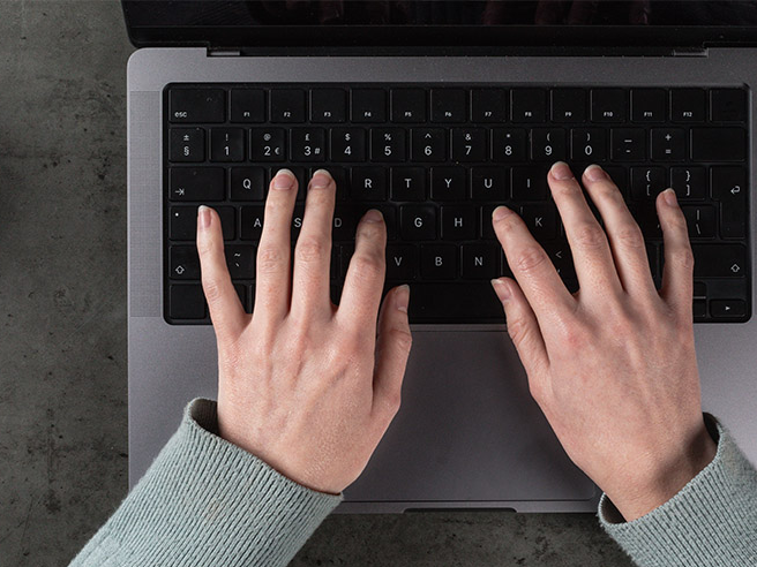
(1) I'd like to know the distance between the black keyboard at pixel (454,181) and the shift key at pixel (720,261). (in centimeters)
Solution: 13.2cm.
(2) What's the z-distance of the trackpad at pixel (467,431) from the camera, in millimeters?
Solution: 427mm.
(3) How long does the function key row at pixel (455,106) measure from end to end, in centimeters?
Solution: 27.3cm.
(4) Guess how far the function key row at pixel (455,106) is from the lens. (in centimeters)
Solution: 42.3cm.
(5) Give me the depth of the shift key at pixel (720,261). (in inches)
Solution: 16.7in.
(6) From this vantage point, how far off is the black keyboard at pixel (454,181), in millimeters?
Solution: 422mm.
